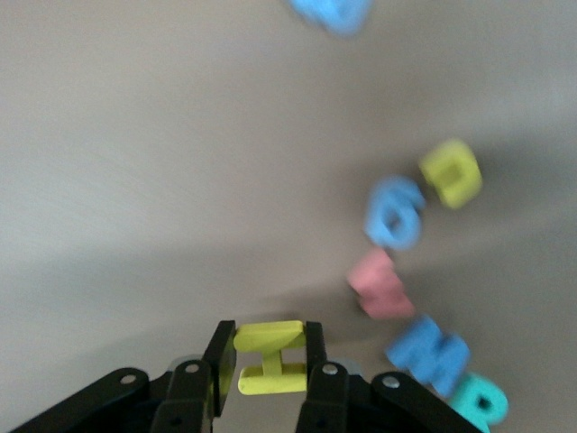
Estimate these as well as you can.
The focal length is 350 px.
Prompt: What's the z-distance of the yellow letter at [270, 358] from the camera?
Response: about 146 mm

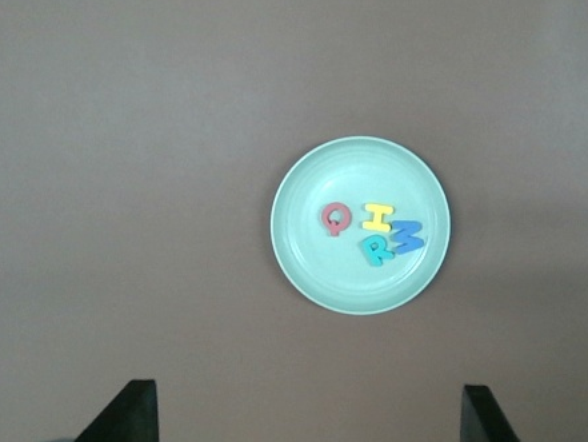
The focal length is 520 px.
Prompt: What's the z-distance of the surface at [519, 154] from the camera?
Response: about 566 mm

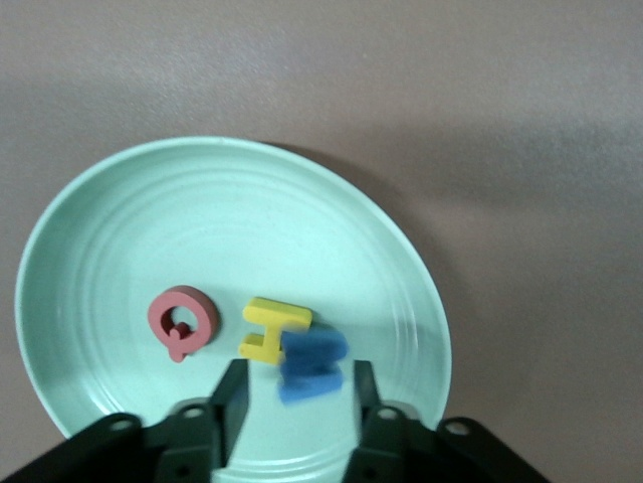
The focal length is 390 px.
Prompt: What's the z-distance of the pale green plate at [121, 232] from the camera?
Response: about 181 mm

